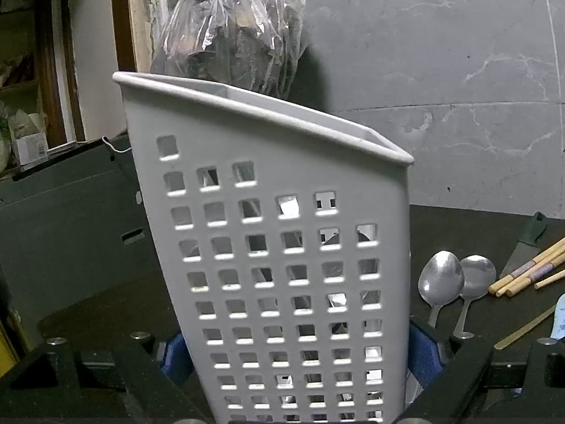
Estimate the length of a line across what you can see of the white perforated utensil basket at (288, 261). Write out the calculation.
Actual size ≈ 6.7 cm
Edges: (156, 249), (409, 256)
Size in pixels = √((409 − 156)² + (256 − 249)²) = 253 px
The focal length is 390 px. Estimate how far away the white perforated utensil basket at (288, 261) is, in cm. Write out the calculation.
Distance = focal length × actual size ÷ size in pixels = 390 × 6.7 ÷ 253 = 10.3 cm
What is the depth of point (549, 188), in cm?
40.2
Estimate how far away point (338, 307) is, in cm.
10.3
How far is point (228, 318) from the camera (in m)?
0.10
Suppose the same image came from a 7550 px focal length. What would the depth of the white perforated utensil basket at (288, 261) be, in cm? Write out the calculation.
Distance = focal length × actual size ÷ size in pixels = 7550 × 6.7 ÷ 253 = 199.9 cm
